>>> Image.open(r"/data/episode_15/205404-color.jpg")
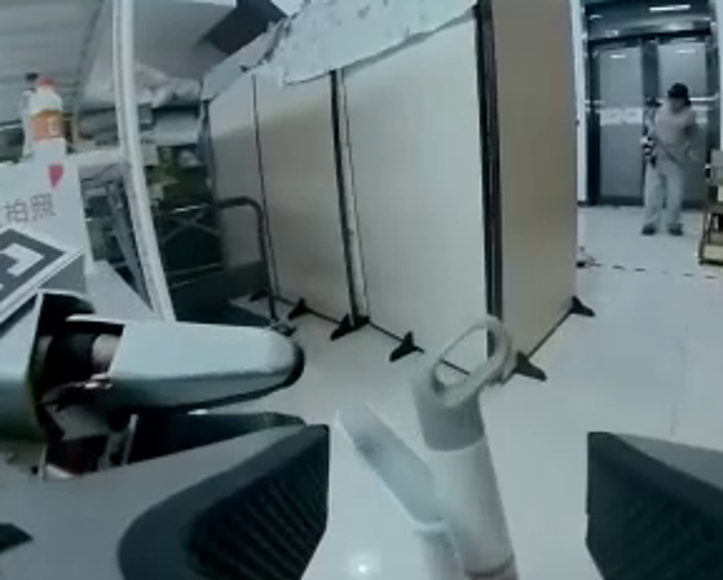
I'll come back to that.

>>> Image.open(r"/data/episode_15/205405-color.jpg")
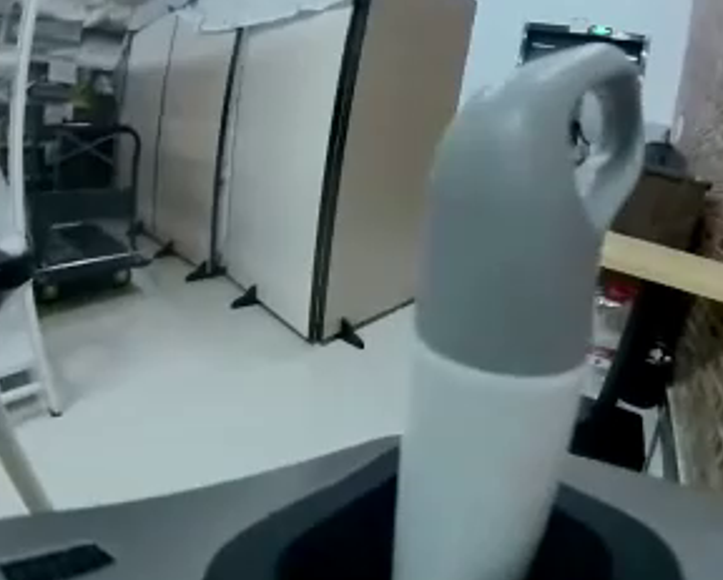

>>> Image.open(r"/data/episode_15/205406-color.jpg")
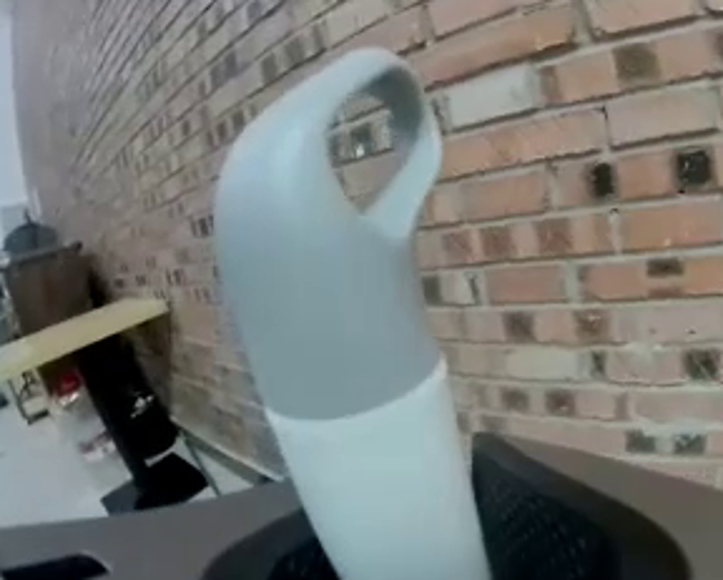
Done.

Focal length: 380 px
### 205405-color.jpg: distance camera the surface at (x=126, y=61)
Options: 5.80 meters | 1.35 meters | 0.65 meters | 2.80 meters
2.80 meters

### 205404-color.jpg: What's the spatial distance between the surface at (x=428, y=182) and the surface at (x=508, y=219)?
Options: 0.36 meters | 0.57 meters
0.36 meters

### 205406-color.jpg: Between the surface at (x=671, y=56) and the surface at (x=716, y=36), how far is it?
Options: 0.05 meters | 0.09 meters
0.05 meters

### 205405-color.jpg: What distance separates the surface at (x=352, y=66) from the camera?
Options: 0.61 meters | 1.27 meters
1.27 meters

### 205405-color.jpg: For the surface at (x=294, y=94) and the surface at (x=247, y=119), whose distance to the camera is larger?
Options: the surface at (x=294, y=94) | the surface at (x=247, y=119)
the surface at (x=247, y=119)

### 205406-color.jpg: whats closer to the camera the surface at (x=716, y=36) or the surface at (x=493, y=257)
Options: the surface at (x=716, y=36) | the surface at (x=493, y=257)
the surface at (x=716, y=36)

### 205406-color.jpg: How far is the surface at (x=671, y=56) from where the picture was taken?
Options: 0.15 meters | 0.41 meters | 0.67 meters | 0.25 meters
0.25 meters

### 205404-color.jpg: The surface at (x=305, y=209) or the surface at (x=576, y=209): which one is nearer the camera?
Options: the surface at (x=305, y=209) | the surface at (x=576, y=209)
the surface at (x=576, y=209)

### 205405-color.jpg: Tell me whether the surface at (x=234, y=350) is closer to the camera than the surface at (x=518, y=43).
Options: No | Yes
Yes

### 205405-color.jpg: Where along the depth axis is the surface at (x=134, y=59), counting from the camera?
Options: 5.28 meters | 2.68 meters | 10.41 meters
2.68 meters

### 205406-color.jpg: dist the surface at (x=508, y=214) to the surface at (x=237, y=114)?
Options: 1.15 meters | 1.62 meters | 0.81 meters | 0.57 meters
0.57 meters

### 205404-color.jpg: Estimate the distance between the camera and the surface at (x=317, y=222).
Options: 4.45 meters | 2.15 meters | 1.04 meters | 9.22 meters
2.15 meters

